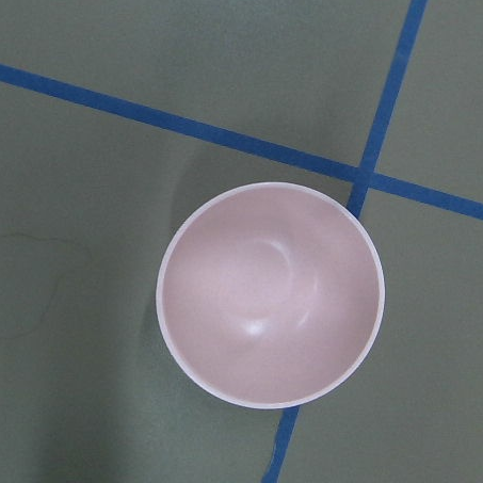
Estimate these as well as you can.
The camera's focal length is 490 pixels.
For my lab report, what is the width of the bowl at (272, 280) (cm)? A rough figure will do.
approximately 12 cm
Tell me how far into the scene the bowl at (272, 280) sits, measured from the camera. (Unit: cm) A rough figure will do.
approximately 31 cm
